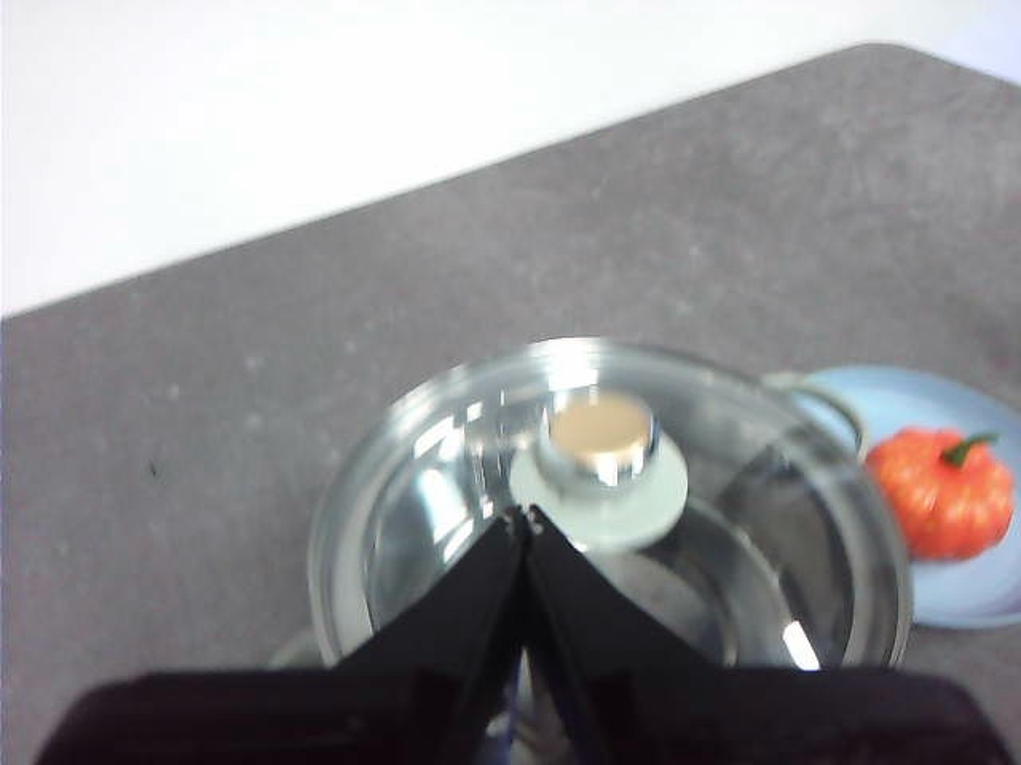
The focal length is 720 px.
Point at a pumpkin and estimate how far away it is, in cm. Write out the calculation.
Pixel: (942, 490)
Opposite edges: (917, 427), (980, 554)
Size in pixels = sqrt((980 - 917)^2 + (554 - 427)^2) = 142 px
Real size ≈ 8.0 cm
Depth = focal length * real size / size in pixels = 720 * 8.0 / 142 = 40.6 cm
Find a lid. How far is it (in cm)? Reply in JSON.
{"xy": [433, 493], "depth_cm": 36.1}
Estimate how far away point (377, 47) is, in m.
0.704
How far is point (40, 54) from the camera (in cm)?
57.1
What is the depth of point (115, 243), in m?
0.689
